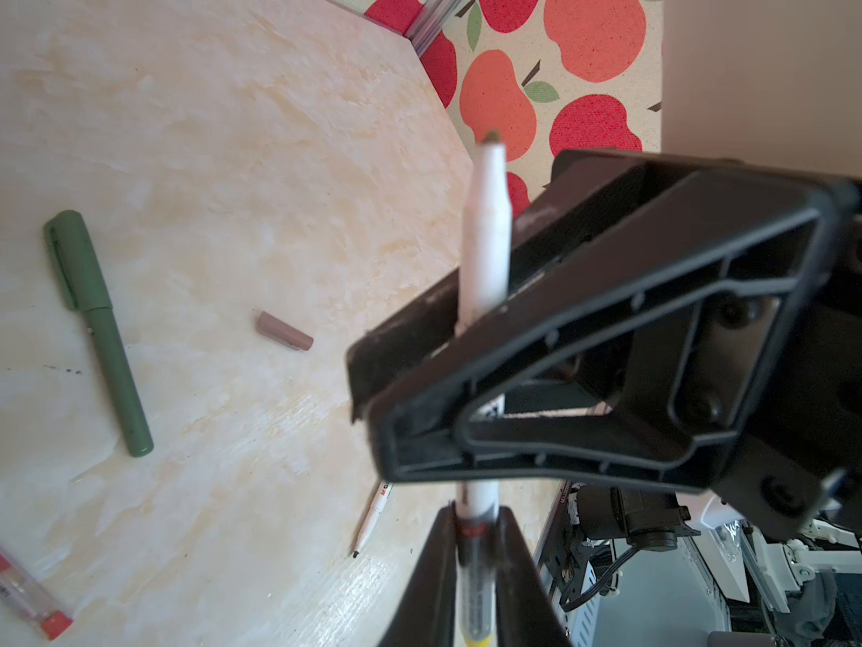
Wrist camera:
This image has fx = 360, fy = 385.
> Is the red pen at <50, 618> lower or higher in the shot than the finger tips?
Lower
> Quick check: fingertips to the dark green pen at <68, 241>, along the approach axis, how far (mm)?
About 137 millimetres
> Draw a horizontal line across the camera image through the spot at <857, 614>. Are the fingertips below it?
No
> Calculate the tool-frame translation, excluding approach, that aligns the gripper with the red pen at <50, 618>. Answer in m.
Left: 0.186 metres and down: 0.094 metres
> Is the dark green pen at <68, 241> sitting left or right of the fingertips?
Left
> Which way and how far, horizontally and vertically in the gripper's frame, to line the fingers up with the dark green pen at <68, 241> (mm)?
Left: 229 millimetres and up: 32 millimetres
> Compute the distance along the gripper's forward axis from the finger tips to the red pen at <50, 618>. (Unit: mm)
About 23 millimetres
